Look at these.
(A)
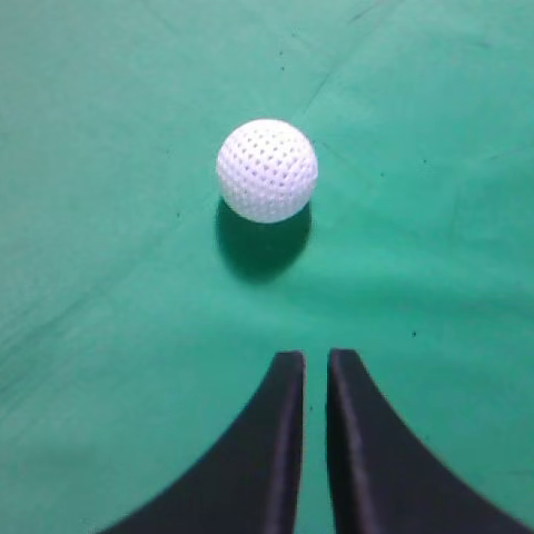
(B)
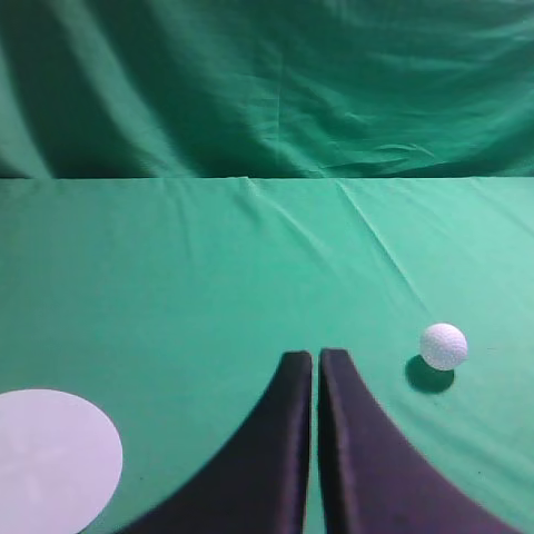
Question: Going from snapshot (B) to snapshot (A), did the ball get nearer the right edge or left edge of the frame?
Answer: left edge

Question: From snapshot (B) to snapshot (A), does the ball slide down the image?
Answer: no

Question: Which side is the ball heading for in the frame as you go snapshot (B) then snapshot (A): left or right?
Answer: left

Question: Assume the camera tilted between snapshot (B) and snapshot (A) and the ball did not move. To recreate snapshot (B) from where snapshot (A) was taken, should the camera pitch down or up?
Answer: up

